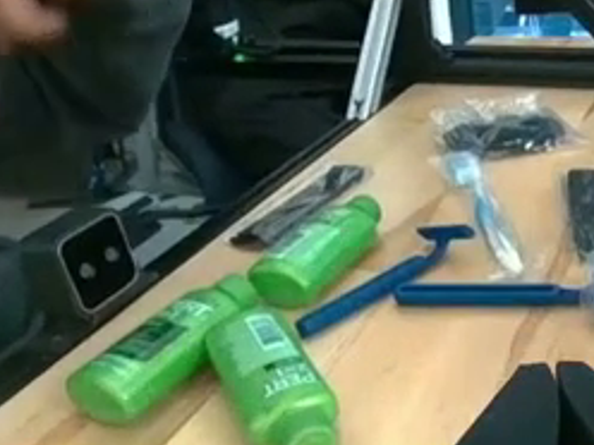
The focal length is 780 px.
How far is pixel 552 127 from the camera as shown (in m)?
0.580

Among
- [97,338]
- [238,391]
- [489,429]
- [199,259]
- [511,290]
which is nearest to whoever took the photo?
[489,429]

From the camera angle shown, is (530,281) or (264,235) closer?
(530,281)

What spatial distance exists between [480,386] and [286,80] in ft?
1.877

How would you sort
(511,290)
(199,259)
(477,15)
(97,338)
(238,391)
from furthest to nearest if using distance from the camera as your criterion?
(477,15) > (199,259) > (97,338) > (511,290) > (238,391)

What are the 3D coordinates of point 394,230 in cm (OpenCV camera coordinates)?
(6.0, 0.5, 48.3)

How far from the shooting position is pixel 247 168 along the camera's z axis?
147.2 centimetres

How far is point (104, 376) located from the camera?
35.5 cm

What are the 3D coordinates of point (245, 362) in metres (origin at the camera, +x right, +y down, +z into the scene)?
(-0.020, 0.059, 0.342)

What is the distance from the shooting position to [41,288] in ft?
1.407

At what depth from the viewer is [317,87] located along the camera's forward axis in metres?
0.836

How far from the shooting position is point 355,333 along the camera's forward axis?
15.37 inches

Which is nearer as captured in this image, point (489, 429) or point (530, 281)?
point (489, 429)

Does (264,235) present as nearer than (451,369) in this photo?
No

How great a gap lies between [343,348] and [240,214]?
18.4 centimetres

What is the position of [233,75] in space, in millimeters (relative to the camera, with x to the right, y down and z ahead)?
(-63, -158, 887)

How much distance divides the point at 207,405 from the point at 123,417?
3.4 centimetres

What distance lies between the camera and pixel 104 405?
35.4 centimetres

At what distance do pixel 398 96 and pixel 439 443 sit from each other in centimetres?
46.5

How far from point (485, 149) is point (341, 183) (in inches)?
4.39

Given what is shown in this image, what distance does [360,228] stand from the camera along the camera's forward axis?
1.493 feet

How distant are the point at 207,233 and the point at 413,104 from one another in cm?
26.7

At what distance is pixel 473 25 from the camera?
0.832 m
